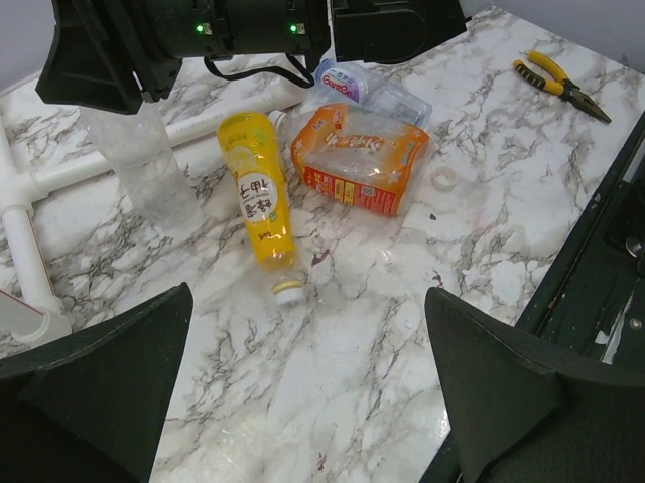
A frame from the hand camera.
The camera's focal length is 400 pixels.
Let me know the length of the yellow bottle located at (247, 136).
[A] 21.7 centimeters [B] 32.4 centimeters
A
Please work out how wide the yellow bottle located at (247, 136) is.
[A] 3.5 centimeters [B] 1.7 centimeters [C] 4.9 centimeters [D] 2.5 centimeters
C
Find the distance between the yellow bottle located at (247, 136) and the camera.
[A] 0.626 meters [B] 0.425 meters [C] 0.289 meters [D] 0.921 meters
B
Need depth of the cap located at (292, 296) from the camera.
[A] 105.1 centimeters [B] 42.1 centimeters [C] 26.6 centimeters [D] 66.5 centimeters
B
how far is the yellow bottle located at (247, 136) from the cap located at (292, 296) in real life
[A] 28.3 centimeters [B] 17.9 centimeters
B
